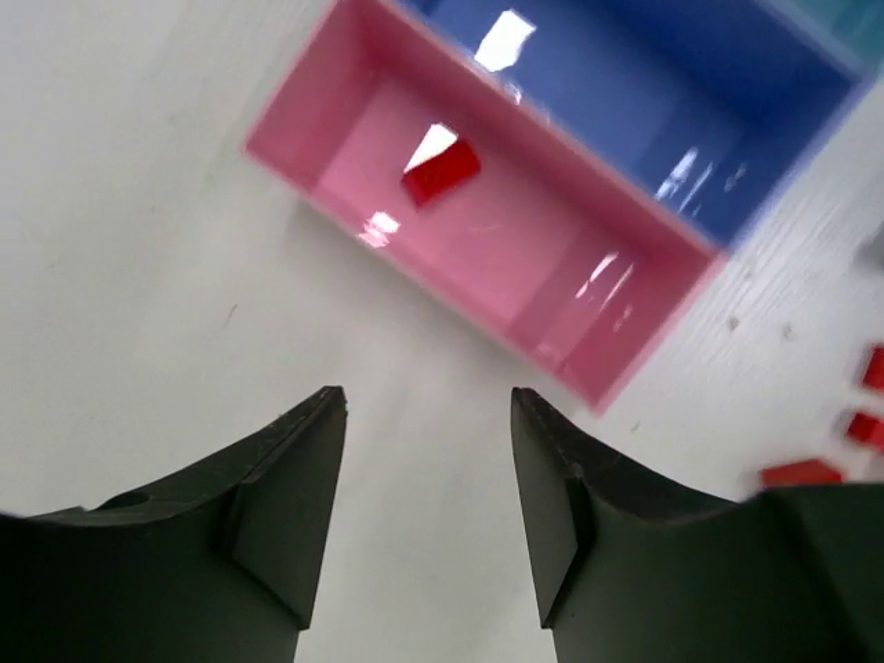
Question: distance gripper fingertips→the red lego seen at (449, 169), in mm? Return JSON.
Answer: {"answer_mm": 134}

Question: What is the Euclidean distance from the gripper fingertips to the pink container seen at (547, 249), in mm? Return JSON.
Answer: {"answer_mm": 138}

